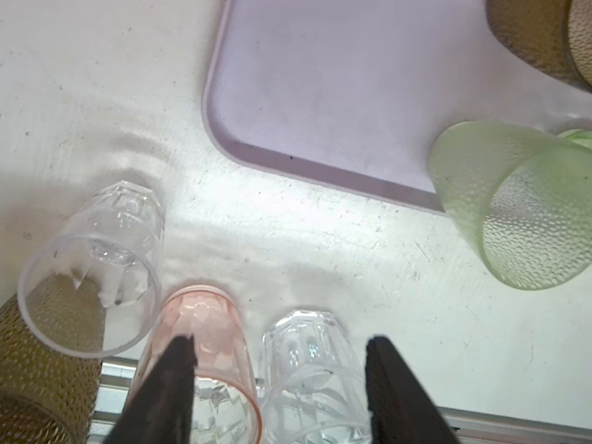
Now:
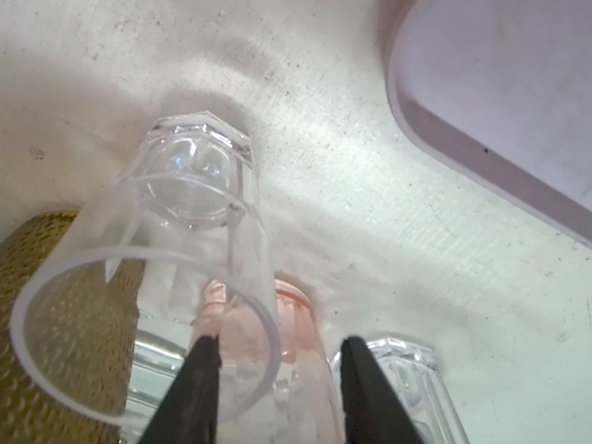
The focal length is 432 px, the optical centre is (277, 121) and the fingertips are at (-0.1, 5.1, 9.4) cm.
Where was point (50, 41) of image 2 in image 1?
[25, 164]
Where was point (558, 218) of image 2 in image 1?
[357, 188]
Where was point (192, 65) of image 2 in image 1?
[106, 155]
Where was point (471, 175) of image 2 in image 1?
[288, 175]
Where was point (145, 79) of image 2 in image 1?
[82, 171]
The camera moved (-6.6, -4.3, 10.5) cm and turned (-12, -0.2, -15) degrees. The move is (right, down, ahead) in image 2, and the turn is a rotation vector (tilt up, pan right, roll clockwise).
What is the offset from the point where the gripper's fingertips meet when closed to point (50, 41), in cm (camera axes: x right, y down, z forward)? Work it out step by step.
Same point in image 1: (25, 164)
Lens distortion: small, but non-square pixels can throw off triangulation
Estimated depth ≈ 14.1 cm
Right of the camera = (x − centre x) × depth / focal length = (50 − 277) × 14.1 / 432 = -7.4 cm
Down from the camera = (y − centre y) × depth / focal length = (41 − 121) × 14.1 / 432 = -2.6 cm
From the fingertips = (right, down, depth) − fingertips = (-7.4, -2.6, 14.1) − (-0.1, 5.1, 9.4) = (-7.3, -7.7, 4.7) cm
Between the fingers? no
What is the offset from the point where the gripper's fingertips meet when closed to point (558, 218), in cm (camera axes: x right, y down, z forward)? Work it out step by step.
Same point in image 1: (357, 188)
Lens distortion: small
Corrected for the turn = (357, 188) rotated by (12, 0.2, 15) degrees = (349, 116)
Shift in x = 349 − 558 = -209 px
Pixels from centre = 349 − 277 = 72 px
Depth = (focal length × move right − pixels from centre × move ahead) / shift = (432 × (-6.6) − 72 × 10.5) / (-209) = (-2851.2 − 756) / (-209) = -3607.2 / (-209) = 17.3 cm
Right of the camera ≈ 11.3 cm
Down from the camera ≈ 3.6 cm
From the fingertips = (right, down, depth) − fingertips = (11.3, 3.6, 17.3) − (-0.1, 5.1, 9.4) = (11.4, -1.5, 7.9) cm
Between the fingers? no
